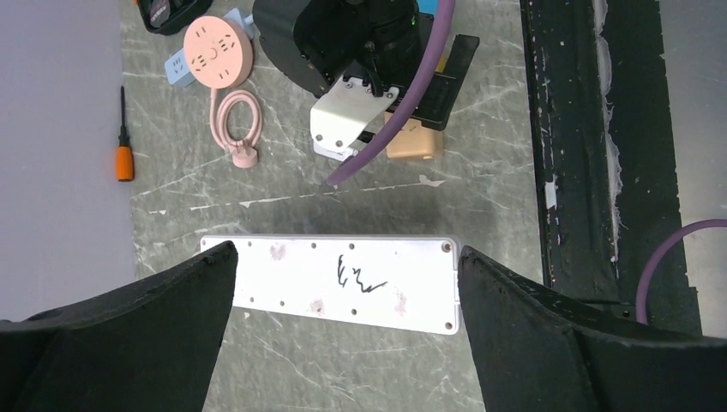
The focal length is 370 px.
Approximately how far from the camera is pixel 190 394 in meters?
0.11

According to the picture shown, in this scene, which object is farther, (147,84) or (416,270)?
(147,84)

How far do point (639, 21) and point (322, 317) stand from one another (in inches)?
16.96

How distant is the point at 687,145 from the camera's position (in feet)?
1.17

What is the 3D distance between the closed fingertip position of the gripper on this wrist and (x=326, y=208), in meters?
0.38

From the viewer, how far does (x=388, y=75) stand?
1.030ft

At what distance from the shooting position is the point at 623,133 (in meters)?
0.38

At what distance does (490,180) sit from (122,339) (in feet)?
1.36

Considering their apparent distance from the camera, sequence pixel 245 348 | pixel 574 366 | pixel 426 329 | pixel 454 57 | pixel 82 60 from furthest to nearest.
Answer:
pixel 82 60
pixel 245 348
pixel 454 57
pixel 426 329
pixel 574 366

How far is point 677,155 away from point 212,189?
0.62 m

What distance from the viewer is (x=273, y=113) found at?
0.56 m

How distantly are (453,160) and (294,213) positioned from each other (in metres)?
0.24

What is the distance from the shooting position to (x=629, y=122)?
1.226 ft

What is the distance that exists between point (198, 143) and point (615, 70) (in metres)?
0.60

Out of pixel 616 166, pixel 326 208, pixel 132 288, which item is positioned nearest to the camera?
pixel 132 288

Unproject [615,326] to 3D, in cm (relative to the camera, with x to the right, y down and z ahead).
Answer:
(5.1, 2.4, 7.4)

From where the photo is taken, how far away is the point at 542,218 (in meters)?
0.41

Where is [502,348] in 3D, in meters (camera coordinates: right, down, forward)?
(0.038, 0.038, 0.100)

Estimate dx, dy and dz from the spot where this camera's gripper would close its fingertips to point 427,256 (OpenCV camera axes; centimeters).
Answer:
(5.9, 2.1, 15.2)

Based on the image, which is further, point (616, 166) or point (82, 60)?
point (82, 60)

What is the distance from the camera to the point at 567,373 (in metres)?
0.07

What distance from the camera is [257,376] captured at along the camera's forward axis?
1.920 ft

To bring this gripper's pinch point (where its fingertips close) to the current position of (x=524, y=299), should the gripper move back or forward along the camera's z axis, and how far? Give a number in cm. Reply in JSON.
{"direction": "back", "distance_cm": 5.9}

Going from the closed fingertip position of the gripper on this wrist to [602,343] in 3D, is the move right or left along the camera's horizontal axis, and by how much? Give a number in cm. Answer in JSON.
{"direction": "right", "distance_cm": 4.5}

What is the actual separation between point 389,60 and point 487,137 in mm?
190

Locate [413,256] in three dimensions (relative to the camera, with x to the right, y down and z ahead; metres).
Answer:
(0.042, 0.040, 0.308)
